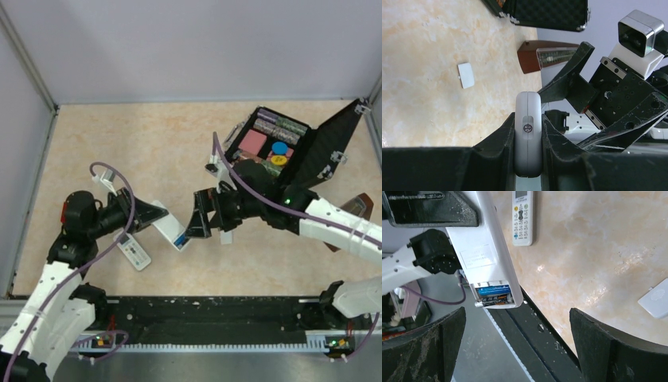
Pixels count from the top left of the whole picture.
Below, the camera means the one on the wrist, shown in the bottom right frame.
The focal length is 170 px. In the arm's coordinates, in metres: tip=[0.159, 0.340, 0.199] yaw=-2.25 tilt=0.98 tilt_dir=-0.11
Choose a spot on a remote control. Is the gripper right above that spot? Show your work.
Remote control: at (484, 251)
Where the gripper would land: (587, 292)
Gap right in the image ≈ -0.029 m
Gap up in the image ≈ 0.052 m
Image right, in the arm's axes = (cos(yaw), sin(yaw)) = (cos(-2.25), sin(-2.25)) = (-0.628, -0.778)
Image up, in the arm's axes = (-sin(yaw), cos(yaw)) = (0.778, -0.628)
Move = gap right × image right + gap up × image up = -0.029 × (-0.628, -0.778) + 0.052 × (0.778, -0.628) = (0.059, -0.010) m
Goal = tip + move = (0.159, 0.340) + (0.059, -0.010) = (0.218, 0.330) m
Length of the move = √(0.059² + (-0.010)²) = 0.060 m
Lined up (within 0.02 m)? 0.060 ≥ 0.02, so no
